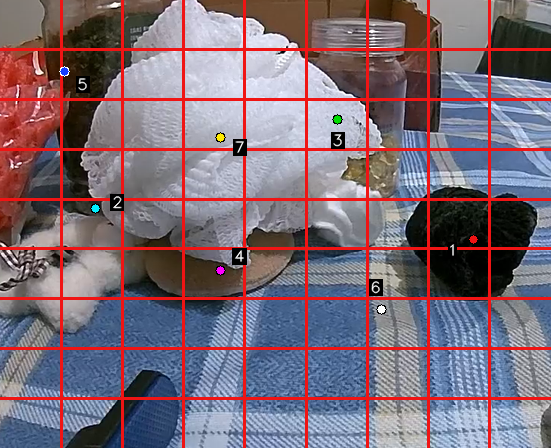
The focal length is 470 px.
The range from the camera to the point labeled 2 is 20.9 cm.
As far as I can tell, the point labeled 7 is 12.9 cm from the camera.
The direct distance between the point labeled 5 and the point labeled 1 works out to 17.5 cm.
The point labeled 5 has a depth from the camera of 18.0 cm.
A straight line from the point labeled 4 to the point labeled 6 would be 5.3 cm long.
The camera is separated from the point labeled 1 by 13.0 cm.
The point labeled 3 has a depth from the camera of 14.7 cm.
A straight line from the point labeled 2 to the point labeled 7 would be 10.8 cm long.
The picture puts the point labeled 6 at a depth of 13.9 cm.
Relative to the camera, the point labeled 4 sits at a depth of 15.1 cm.
